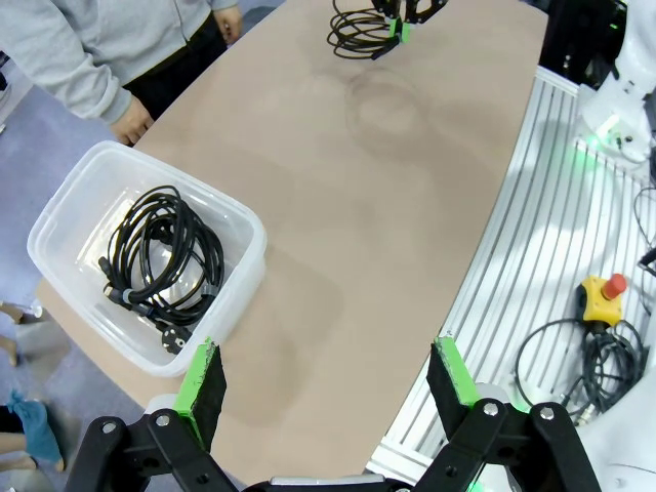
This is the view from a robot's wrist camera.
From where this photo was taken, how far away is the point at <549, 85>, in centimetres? About 79.8 cm.
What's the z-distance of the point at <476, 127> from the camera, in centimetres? About 56.7 cm.
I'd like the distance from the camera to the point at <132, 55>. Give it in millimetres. About 617 mm.
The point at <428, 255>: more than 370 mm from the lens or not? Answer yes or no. Yes.
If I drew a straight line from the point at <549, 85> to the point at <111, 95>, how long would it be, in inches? About 41.3 in.
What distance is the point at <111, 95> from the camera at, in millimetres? About 602 mm.
